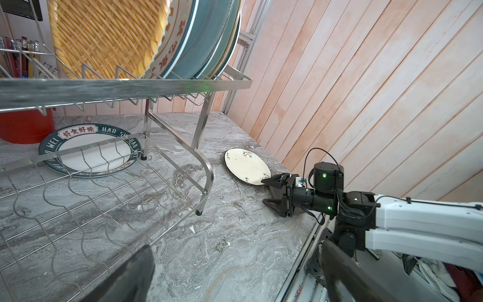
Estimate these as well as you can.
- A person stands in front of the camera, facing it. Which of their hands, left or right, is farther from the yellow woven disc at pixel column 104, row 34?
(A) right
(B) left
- B
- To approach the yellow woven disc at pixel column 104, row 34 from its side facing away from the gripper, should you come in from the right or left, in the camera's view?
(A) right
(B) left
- B
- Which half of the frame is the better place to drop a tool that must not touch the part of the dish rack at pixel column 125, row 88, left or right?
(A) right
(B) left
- A
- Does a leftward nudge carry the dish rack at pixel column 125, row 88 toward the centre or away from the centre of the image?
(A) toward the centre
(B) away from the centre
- B
